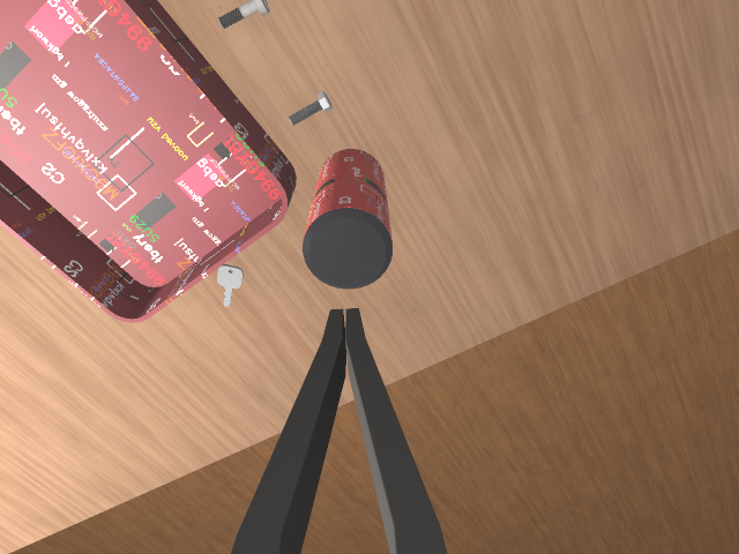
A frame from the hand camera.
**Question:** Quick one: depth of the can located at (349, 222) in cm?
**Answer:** 27.2 cm

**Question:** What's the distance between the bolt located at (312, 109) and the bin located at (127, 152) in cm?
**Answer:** 15.1 cm

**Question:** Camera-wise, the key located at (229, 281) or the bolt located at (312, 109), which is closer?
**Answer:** The bolt

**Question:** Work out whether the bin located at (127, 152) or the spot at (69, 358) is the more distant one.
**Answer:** The spot at (69, 358)

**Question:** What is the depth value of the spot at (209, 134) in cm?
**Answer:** 37.6 cm

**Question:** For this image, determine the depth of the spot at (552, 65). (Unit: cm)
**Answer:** 35.7 cm

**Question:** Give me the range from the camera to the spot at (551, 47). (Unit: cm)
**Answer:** 35.2 cm

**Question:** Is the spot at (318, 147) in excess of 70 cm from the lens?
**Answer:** No

